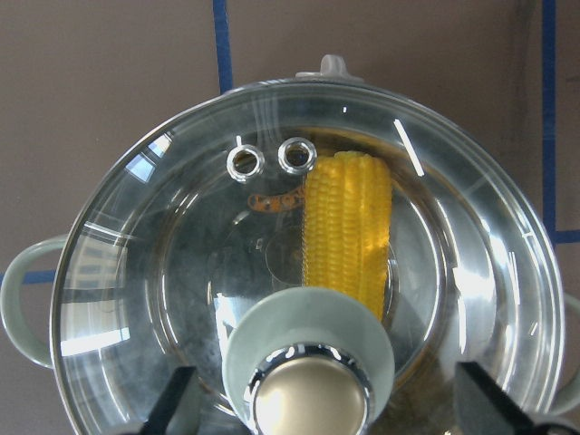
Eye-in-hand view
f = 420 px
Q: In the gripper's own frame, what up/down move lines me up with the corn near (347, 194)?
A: Up: 65 mm.
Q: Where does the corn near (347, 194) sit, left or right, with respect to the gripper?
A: Right.
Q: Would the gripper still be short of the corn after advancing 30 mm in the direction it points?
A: Yes.
